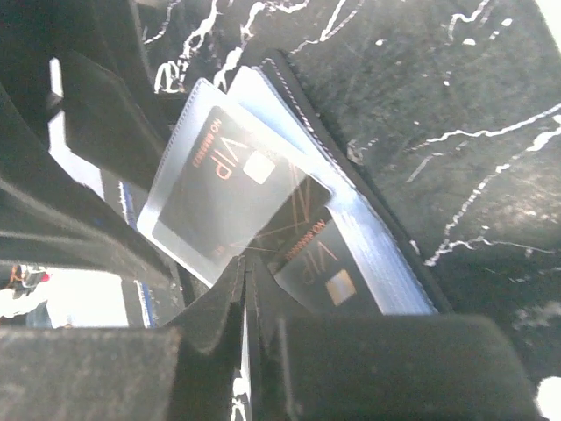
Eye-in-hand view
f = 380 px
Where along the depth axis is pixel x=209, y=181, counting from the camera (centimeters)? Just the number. 15.3
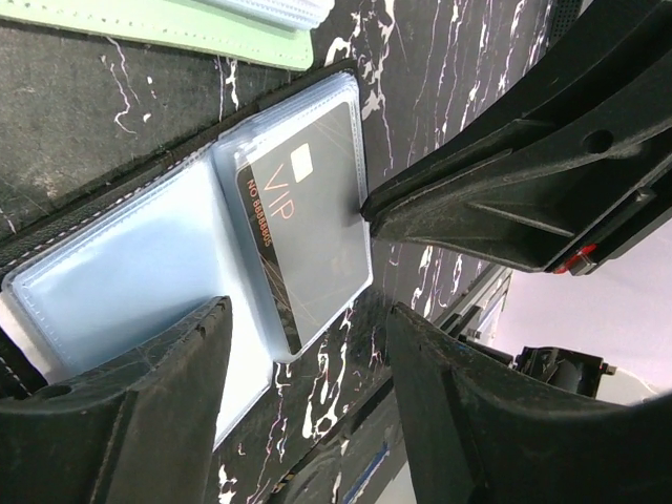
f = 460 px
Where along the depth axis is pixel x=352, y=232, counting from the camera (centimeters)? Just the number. 18.7
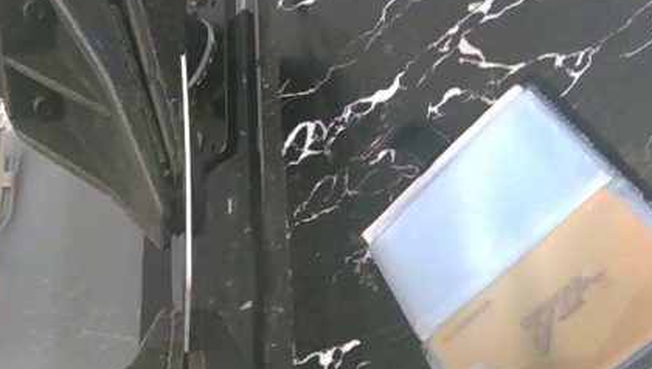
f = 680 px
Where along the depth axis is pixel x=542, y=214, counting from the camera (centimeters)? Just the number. 26.7
